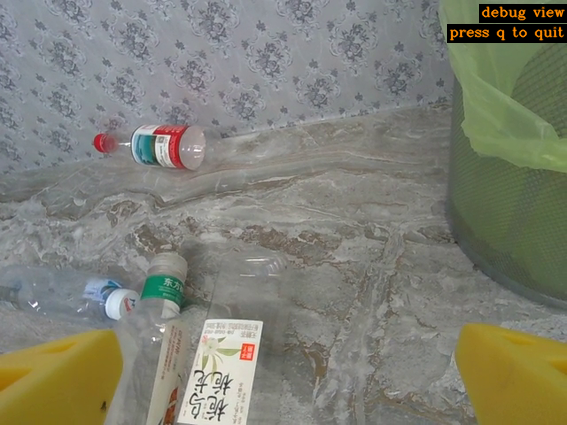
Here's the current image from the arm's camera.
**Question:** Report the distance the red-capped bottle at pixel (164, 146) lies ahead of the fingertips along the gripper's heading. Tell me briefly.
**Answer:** 41.3 cm in the pointing direction.

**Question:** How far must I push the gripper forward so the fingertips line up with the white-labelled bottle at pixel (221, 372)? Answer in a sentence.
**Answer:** The white-labelled bottle at pixel (221, 372) is 12.2 cm ahead.

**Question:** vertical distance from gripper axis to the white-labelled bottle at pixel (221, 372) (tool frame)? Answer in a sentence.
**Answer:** Nudge it 15.7 cm down.

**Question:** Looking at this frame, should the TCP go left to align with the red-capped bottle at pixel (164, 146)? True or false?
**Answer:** true

